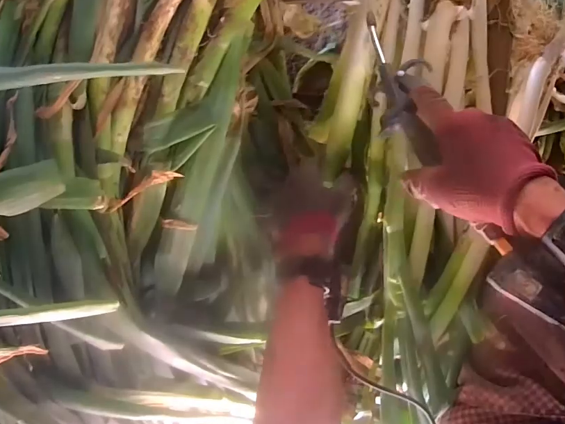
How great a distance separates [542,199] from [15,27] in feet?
1.602

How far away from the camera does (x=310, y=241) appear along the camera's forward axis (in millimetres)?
435

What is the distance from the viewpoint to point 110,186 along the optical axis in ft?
1.322

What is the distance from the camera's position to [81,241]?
0.353 meters

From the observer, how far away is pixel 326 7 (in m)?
0.815

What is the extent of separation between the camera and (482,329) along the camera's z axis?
0.403 meters

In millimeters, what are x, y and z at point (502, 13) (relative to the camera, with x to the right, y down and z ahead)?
(241, -223, 392)

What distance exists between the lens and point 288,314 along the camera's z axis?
381mm

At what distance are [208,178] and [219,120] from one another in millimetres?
58

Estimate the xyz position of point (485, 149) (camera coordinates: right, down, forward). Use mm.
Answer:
(146, -45, 281)

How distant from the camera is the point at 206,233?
1.463 feet

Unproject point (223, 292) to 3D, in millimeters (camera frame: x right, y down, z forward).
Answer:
(-69, 91, 475)

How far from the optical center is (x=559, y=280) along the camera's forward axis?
255 millimetres

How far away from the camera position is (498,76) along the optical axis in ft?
1.366
